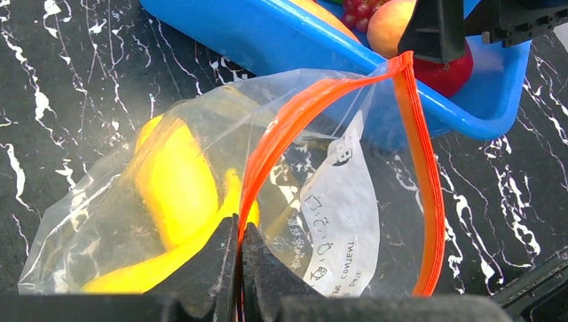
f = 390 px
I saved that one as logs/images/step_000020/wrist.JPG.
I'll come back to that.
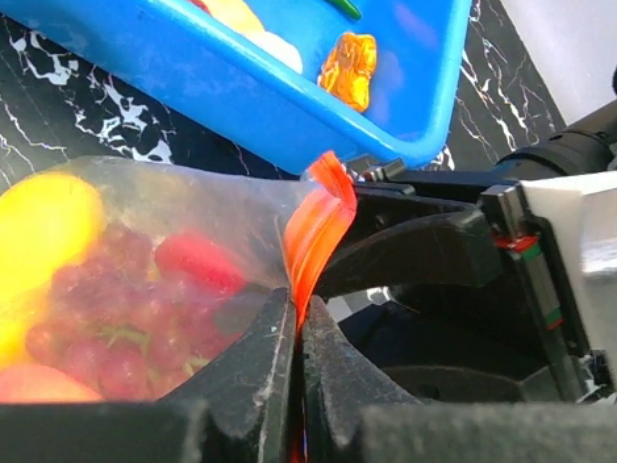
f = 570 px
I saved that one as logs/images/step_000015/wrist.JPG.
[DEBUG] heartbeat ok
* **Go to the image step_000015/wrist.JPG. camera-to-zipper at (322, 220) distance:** 12.9 cm.
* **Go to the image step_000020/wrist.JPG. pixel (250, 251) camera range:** 10.9 cm.
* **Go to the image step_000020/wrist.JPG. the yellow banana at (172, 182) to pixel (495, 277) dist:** 36.6 cm.
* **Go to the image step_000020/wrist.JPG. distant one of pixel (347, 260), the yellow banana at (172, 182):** The yellow banana at (172, 182).
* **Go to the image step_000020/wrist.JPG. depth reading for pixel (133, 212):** 30.6 cm.
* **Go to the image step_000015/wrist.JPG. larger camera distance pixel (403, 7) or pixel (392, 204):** Pixel (403, 7).
